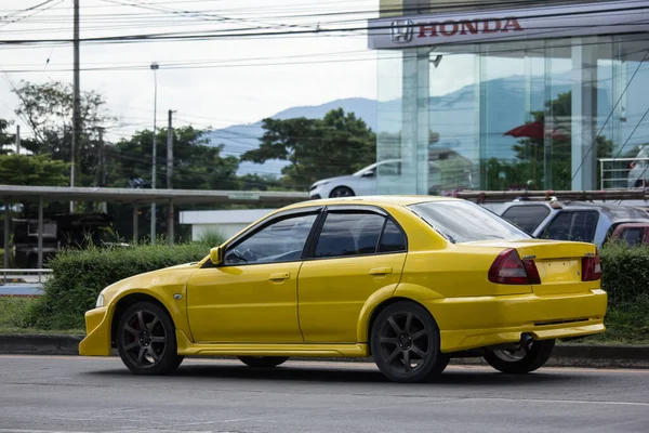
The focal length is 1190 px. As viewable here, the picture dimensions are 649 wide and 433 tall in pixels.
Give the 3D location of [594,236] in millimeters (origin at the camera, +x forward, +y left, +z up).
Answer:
(17375, -3940, -292)

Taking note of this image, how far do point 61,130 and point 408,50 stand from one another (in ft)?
150

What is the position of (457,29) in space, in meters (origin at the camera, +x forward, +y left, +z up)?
(36.78, -4.10, 5.77)

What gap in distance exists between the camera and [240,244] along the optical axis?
10.8m

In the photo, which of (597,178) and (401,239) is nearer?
(401,239)

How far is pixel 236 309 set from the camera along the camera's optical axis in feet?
34.5

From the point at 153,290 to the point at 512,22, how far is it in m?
26.8

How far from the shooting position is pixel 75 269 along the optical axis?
15.8 metres

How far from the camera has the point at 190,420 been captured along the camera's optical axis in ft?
25.3

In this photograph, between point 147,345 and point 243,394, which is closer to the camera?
point 243,394

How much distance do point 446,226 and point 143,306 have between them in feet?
10.0

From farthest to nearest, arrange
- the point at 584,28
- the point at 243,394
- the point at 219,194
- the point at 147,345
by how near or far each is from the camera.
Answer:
the point at 219,194 → the point at 584,28 → the point at 147,345 → the point at 243,394

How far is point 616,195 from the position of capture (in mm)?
19844

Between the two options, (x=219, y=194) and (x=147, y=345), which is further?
(x=219, y=194)

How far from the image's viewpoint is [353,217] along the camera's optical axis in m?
10.3

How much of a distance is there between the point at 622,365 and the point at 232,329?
3.85m

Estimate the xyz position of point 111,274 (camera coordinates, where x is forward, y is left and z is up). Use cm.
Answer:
(1571, 281, -76)

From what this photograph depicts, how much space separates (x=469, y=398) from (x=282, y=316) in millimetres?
2232

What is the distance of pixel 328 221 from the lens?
1044 cm

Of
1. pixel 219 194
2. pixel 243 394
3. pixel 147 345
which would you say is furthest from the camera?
pixel 219 194

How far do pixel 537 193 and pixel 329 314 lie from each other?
10852 millimetres

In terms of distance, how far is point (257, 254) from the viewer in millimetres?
10680

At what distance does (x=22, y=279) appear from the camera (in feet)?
114
